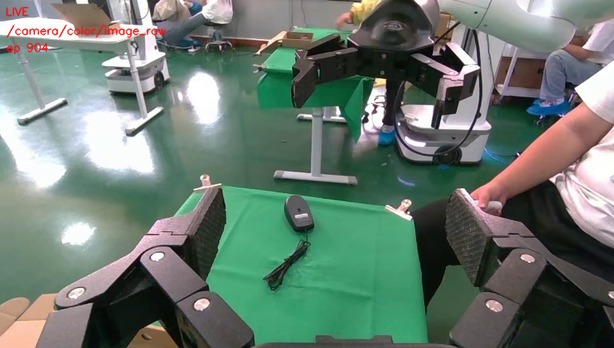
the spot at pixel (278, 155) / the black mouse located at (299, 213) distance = 5.4 feet
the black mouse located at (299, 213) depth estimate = 2.8 feet
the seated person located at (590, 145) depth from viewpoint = 2.2 feet
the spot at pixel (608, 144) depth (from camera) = 2.0 feet
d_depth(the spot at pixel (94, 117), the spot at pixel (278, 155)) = 1.2 feet
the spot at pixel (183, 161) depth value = 7.7 feet
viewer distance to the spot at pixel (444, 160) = 7.8 feet
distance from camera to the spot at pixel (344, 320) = 2.0 feet
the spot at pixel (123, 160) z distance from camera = 7.6 feet
